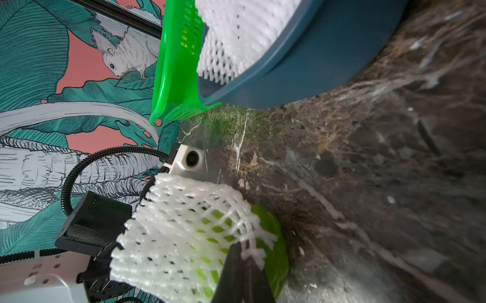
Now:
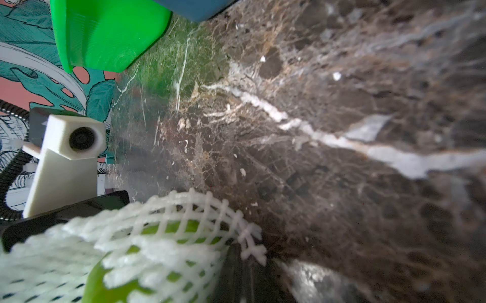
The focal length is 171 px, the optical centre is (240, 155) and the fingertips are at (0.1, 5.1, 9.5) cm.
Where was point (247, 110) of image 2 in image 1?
[304, 196]
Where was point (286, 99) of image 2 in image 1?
[342, 201]
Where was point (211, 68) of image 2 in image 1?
[269, 146]
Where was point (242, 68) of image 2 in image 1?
[299, 158]
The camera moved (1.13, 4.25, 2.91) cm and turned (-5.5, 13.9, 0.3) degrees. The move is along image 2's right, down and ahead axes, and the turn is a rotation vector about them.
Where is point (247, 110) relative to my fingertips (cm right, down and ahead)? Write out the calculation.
Same point in image 1: (304, 196)
Lens distortion: small, but non-square pixels can throw off triangulation
Depth ≈ 10.8 cm
Right of the camera ≈ 0.5 cm
Down from the camera ≈ -2.7 cm
Offset = (right, down, depth) − fingertips = (0.5, -2.7, 10.8) − (0.1, 5.1, 9.5) = (0.4, -7.8, 1.3) cm
Would the fingertips close on that exact spot? no
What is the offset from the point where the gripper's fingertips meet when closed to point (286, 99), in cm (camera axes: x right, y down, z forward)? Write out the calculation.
Same point in image 1: (342, 201)
Lens distortion: small, but non-square pixels can throw off triangulation
Depth ≈ 8.9 cm
Right of the camera = (x − centre x) × depth ÷ focal length = (286 − 240) × 8.9 ÷ 171 = 2.4 cm
Down from the camera = (y − centre y) × depth ÷ focal length = (99 − 155) × 8.9 ÷ 171 = -2.9 cm
Offset = (right, down, depth) − fingertips = (2.4, -2.9, 8.9) − (0.1, 5.1, 9.5) = (2.3, -8.0, -0.6) cm
Would the fingertips close on that exact spot? no
